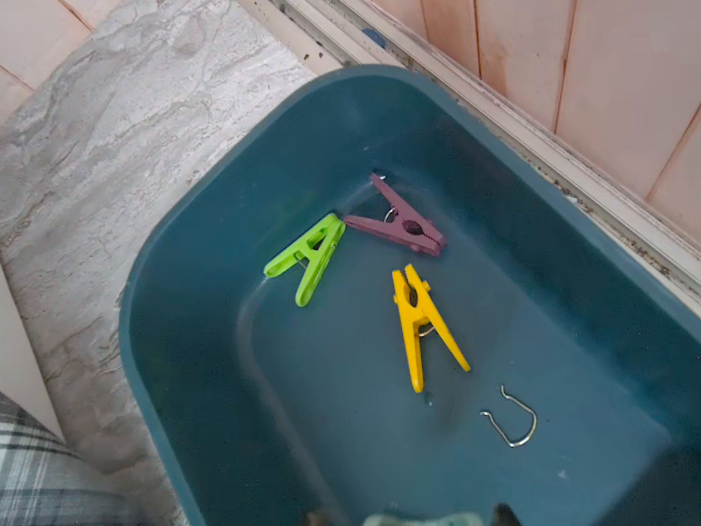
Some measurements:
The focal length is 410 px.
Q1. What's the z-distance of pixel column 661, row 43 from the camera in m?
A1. 0.154

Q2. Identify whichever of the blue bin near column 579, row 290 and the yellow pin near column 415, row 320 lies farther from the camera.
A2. yellow pin

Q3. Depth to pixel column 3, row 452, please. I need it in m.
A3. 0.198

